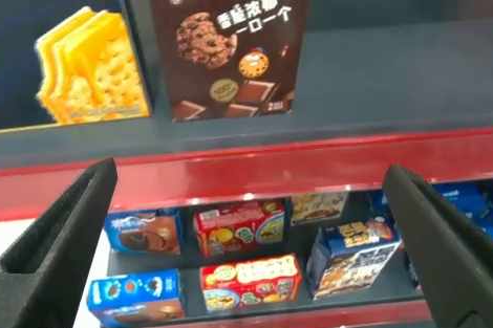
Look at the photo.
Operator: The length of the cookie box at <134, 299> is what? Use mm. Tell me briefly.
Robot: I'd put the cookie box at <134, 299> at 139 mm.
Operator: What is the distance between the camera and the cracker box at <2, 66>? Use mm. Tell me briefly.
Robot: It's about 225 mm away.
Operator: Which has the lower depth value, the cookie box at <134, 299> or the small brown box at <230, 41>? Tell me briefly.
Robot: Should be the small brown box.
